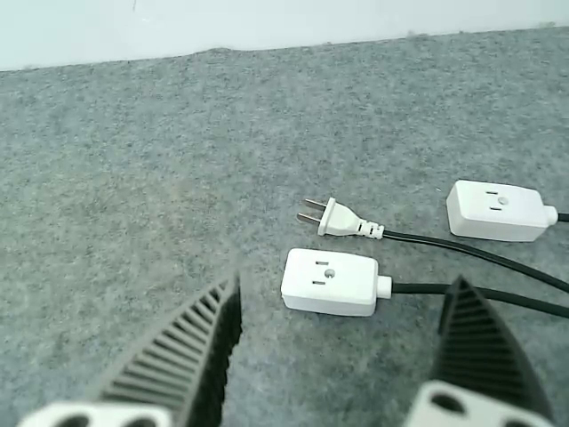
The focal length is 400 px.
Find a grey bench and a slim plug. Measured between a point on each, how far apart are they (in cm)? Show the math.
Grey bench: pixel (133, 179), depth ≈ 30.1 cm
Slim plug: pixel (333, 218), depth ≈ 25.1 cm
Difference in the image plane ≈ 14.6 cm
Depth difference = 30.1 − 25.1 = 5.0 cm
Distance = √(difference in the image plane² + depth difference²) = √(14.6² + 5.0²) = 15.4 cm
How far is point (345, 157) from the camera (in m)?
0.30
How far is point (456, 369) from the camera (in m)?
0.09
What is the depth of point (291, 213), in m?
0.27
